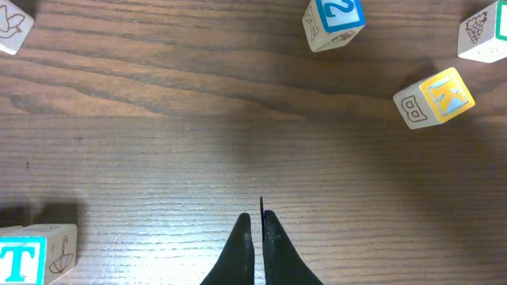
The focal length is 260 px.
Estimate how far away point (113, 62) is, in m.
0.186
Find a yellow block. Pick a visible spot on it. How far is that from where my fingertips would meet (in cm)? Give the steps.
Where the fingertips would meet: pixel (250, 235), depth ≈ 9.5 cm
Yellow block: pixel (446, 92), depth ≈ 17.0 cm
Ahead = object depth - fingertip depth = 17.0 - 9.5 = 7.5 cm
Right of the fingertips ≈ 13.1 cm
Down from the fingertips ≈ -6.8 cm
Straight-line distance = sqrt(ahead^2 + right^2 + down^2) = sqrt(7.5^2 + 13.1^2 + (-6.8)^2) = 16.6 cm
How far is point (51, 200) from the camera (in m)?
0.175
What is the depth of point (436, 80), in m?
0.170
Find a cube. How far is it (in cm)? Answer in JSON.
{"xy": [483, 30], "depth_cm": 18.8}
